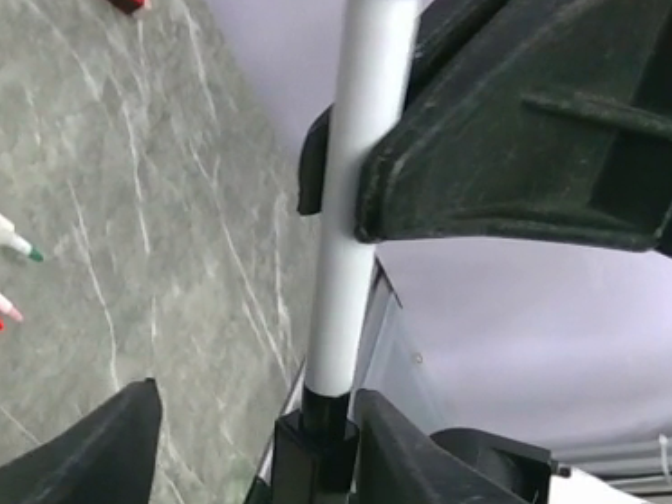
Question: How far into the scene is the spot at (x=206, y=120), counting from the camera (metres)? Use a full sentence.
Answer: From the viewpoint of this photo, the spot at (x=206, y=120) is 0.448 m away.

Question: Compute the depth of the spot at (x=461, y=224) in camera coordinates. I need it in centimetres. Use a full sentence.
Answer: From where the picture was taken, the spot at (x=461, y=224) is about 12.2 cm away.

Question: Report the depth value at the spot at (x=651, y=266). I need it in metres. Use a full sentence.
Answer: The range from the camera to the spot at (x=651, y=266) is 0.580 m.

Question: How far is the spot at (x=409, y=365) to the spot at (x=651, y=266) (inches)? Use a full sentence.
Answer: The segment joining the spot at (x=409, y=365) and the spot at (x=651, y=266) has a length of 8.4 in.

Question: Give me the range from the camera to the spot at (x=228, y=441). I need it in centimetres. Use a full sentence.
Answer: Along the camera's viewing axis, the spot at (x=228, y=441) is 38.3 cm out.

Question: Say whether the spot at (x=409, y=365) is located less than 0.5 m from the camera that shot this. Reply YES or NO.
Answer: NO

